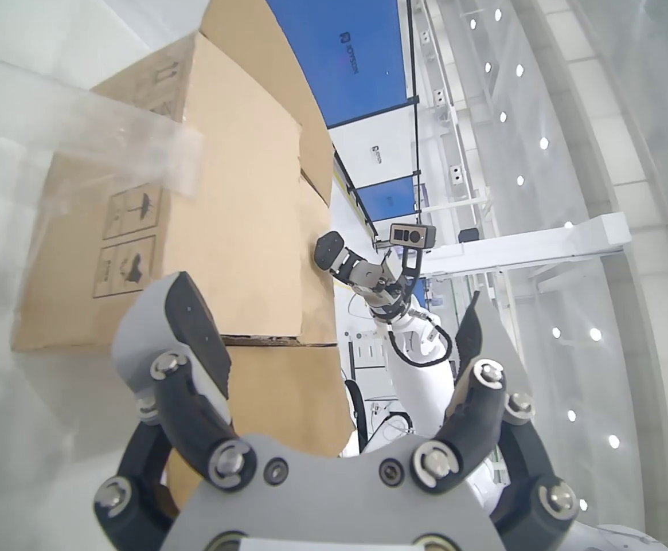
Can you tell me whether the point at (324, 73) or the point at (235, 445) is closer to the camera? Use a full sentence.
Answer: The point at (324, 73) and the point at (235, 445) differ in depth, and the closer of them is the point at (235, 445).
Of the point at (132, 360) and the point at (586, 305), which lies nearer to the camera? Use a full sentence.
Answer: Weighing the point at (132, 360) against the point at (586, 305) for camera distance, the nearer is the point at (132, 360).
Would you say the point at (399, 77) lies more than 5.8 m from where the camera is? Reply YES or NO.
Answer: NO
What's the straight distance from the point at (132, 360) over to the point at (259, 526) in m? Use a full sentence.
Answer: A string stretched from the point at (132, 360) to the point at (259, 526) would measure 0.06 m.
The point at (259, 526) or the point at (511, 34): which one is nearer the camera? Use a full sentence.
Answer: Of the point at (259, 526) and the point at (511, 34), nearest the camera position is the point at (259, 526).
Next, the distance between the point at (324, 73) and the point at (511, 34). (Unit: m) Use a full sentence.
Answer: The direct distance between the point at (324, 73) and the point at (511, 34) works out to 5.44 m.
